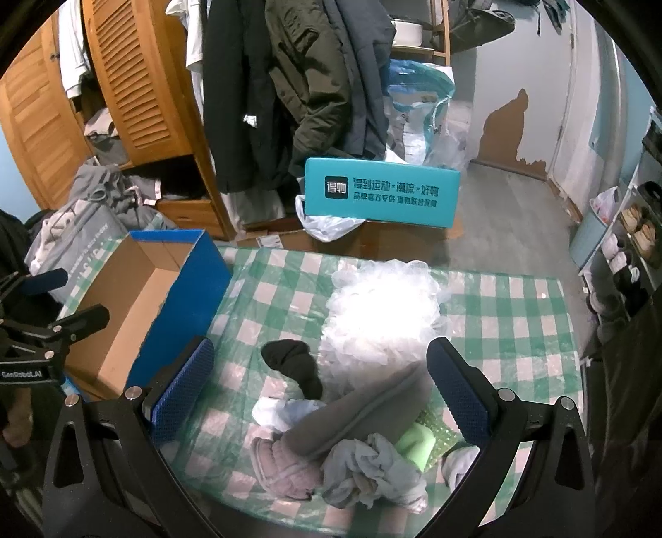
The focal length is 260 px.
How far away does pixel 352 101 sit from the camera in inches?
17.90

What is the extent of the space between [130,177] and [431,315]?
1.273 meters

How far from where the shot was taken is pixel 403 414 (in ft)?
0.704

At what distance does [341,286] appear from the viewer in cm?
30.5

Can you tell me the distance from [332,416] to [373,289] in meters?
0.134

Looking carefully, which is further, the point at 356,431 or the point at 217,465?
the point at 217,465

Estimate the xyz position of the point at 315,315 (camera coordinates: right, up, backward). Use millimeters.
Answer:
(-8, -71, -370)

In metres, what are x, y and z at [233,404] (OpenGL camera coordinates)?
(-0.114, -0.177, -0.283)

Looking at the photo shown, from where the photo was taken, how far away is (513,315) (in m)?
0.319

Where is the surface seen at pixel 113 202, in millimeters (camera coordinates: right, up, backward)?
(-868, 272, -781)

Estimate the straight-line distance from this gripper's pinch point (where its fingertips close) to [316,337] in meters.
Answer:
0.229

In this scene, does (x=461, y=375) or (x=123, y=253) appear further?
(x=123, y=253)

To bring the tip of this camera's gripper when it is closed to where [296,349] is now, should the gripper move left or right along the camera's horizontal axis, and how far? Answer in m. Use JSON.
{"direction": "left", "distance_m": 0.032}

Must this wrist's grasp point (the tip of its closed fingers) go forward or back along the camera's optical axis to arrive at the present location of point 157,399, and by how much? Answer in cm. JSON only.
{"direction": "back", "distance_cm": 6.8}

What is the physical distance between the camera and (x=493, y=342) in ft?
1.002

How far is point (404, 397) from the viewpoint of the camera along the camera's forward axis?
0.211 m

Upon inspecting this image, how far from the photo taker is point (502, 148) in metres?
1.177

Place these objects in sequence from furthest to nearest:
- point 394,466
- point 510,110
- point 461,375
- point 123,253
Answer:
point 510,110, point 123,253, point 394,466, point 461,375

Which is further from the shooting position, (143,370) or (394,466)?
(143,370)

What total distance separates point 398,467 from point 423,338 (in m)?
0.128

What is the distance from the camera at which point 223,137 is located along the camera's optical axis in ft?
1.845

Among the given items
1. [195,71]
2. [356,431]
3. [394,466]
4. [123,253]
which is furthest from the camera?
[195,71]

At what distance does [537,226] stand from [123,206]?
1.946m

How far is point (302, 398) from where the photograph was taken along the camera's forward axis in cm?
29.6

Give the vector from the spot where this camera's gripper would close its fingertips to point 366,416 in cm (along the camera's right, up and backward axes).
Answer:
(4.1, -10.0, -7.5)

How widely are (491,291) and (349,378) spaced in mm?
275

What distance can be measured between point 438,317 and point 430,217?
33.9cm
